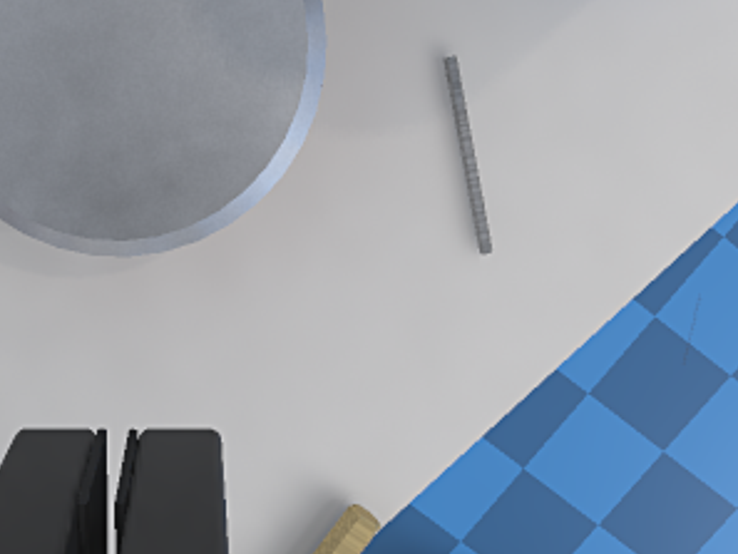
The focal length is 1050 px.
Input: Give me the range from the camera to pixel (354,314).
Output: 0.255 m
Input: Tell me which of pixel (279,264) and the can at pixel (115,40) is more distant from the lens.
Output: Pixel (279,264)
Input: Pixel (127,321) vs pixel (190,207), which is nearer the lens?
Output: Pixel (190,207)
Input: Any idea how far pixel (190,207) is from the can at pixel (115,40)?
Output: 0.036 m
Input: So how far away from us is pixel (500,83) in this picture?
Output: 0.249 m
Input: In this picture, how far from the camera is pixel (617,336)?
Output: 0.265 m
